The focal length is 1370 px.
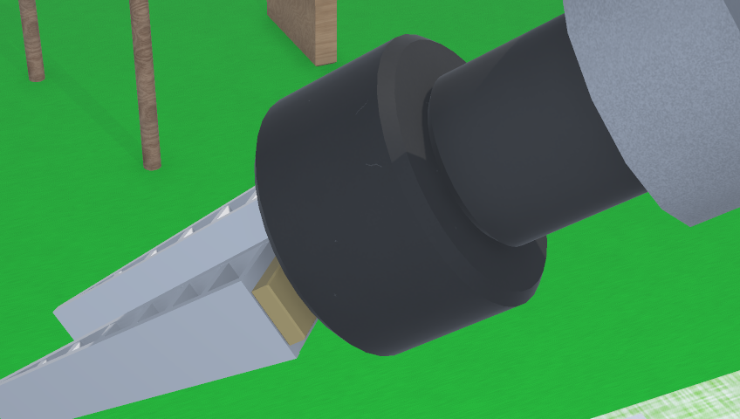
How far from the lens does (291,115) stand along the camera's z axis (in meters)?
0.374

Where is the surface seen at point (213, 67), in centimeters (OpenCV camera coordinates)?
(-28.1, -25.4, 244.9)

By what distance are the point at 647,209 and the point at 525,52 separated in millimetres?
1765

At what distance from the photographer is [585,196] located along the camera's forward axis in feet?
1.146

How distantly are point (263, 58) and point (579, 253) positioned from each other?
31.12 inches

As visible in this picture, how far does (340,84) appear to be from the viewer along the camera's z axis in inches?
14.48

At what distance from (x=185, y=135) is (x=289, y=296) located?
74.83 inches

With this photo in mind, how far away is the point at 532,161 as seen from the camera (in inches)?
13.57

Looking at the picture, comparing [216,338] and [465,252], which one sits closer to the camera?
[465,252]

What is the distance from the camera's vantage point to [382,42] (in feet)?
8.354

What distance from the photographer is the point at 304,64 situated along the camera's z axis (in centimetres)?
246.6

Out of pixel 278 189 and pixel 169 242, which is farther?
pixel 169 242

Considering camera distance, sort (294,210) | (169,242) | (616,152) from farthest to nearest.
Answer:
1. (169,242)
2. (294,210)
3. (616,152)

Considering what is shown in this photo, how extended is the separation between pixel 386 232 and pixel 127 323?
10.1 centimetres

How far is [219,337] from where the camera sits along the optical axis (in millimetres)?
378

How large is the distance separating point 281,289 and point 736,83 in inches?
5.14

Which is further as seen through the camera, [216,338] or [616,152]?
[216,338]

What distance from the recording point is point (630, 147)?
1.055 feet

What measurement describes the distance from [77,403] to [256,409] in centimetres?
126.9

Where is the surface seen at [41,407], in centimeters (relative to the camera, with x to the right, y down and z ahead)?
(-10.4, 6.2, 43.0)

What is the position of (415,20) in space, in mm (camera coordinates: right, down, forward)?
(88, -364, 2629)

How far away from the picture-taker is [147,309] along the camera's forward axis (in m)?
0.400

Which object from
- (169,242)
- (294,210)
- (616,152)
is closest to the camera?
(616,152)
